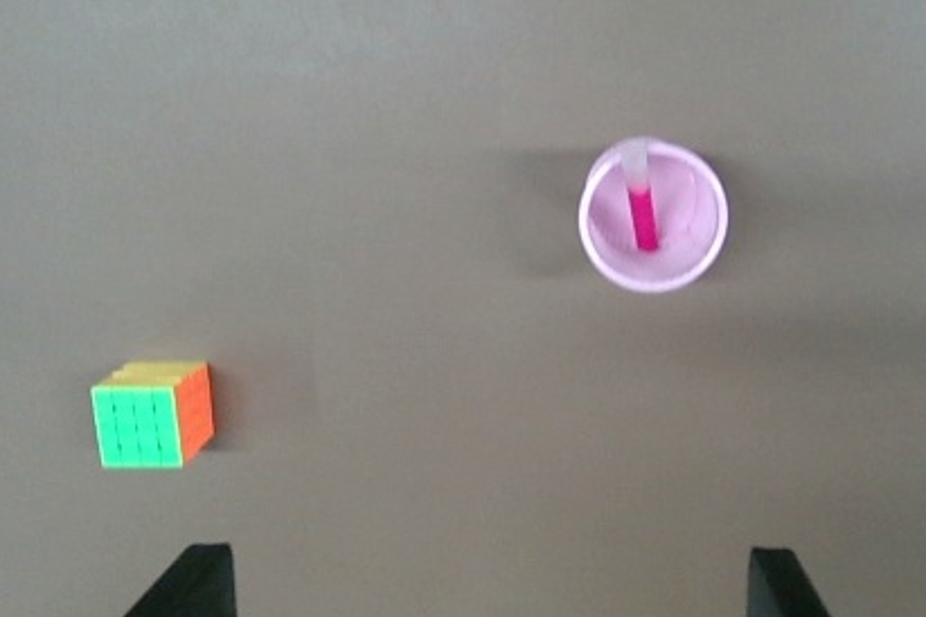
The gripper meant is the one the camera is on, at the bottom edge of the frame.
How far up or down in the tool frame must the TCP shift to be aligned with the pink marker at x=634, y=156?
Shift 10.2 cm up.

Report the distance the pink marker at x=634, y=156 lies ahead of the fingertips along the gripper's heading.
Roughly 40.6 cm.

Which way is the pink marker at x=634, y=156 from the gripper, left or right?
Right for the pink marker at x=634, y=156.

